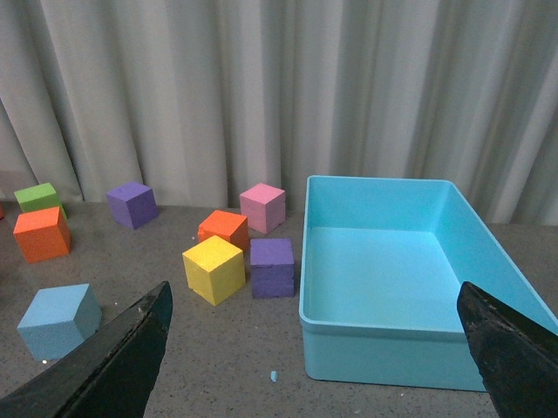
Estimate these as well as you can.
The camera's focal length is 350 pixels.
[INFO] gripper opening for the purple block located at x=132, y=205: 8cm
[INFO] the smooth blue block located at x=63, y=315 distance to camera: 38cm
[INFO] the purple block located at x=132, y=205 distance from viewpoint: 63cm
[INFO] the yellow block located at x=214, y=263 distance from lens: 45cm
